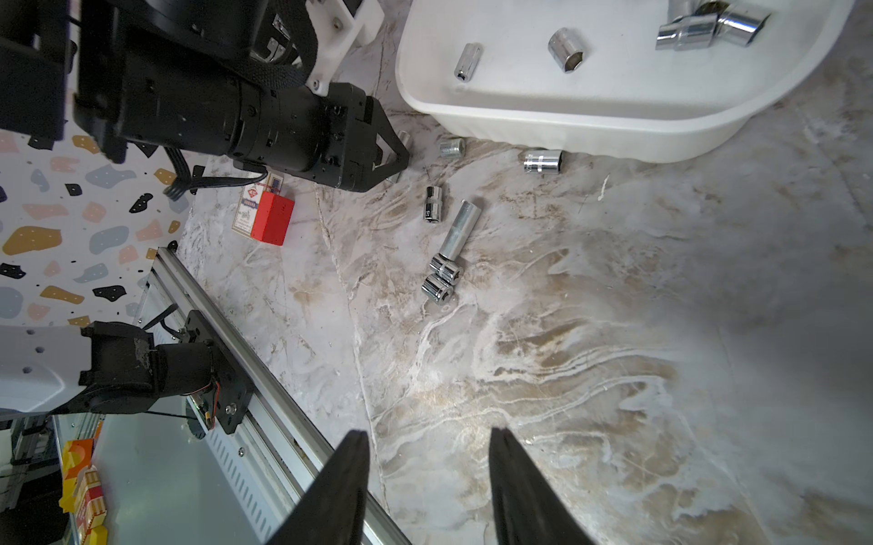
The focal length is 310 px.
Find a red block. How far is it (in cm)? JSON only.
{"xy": [274, 207], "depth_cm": 38.7}
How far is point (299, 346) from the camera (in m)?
0.364
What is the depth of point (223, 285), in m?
0.469
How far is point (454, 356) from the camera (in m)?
0.263
